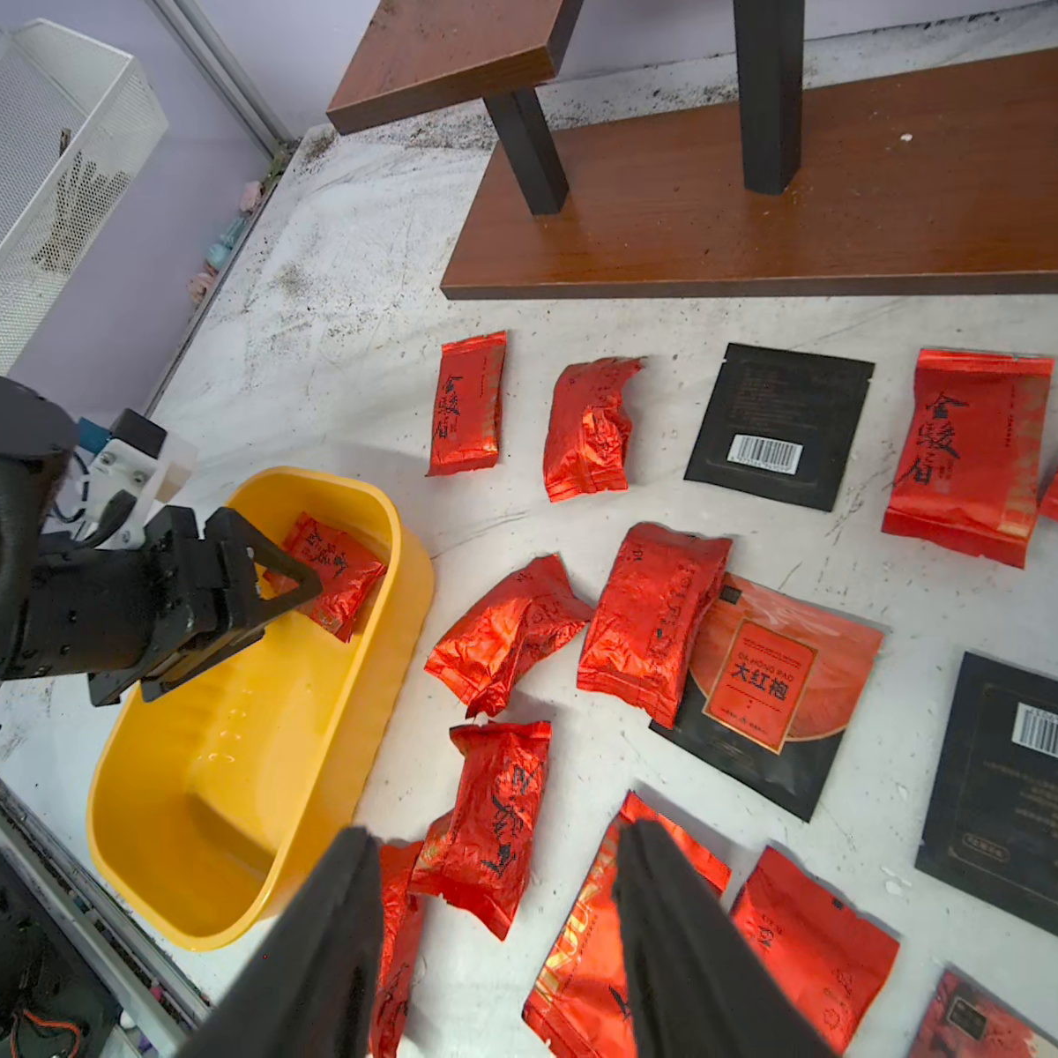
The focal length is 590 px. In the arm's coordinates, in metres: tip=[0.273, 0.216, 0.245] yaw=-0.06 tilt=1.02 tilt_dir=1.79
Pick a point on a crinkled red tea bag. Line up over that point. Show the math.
Crinkled red tea bag: pixel (530, 614)
Spot straight below the gripper: (694, 858)
Gap right in the image ≈ -0.065 m
Gap up in the image ≈ 0.107 m
Image right, in the arm's axes = (cos(yaw), sin(yaw)) = (cos(-0.06), sin(-0.06)) = (0.998, -0.060)
Image up, in the arm's axes = (-sin(yaw), cos(yaw)) = (0.060, 0.998)
Move = gap right × image right + gap up × image up = -0.065 × (0.998, -0.060) + 0.107 × (0.060, 0.998) = (-0.058, 0.111) m
New position = tip + move = (0.273, 0.216) + (-0.058, 0.111) = (0.215, 0.327) m
Length of the move = √((-0.058)² + 0.111²) = 0.125 m
Already lined up (within 0.02 m)? 0.125 ≥ 0.02, so no
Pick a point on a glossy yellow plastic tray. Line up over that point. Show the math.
Glossy yellow plastic tray: pixel (235, 765)
Spot straight below the gripper: (694, 858)
Gap right in the image ≈ -0.294 m
Gap up in the image ≈ 0.049 m
Image right, in the arm's axes = (cos(yaw), sin(yaw)) = (cos(-0.06), sin(-0.06)) = (0.998, -0.060)
Image up, in the arm's axes = (-sin(yaw), cos(yaw)) = (0.060, 0.998)
Move = gap right × image right + gap up × image up = -0.294 × (0.998, -0.060) + 0.049 × (0.060, 0.998) = (-0.290, 0.067) m
New position = tip + move = (0.273, 0.216) + (-0.290, 0.067) = (-0.017, 0.283) m
Length of the move = √((-0.290)² + 0.067²) = 0.298 m
Already lined up (within 0.02 m)? 0.298 ≥ 0.02, so no
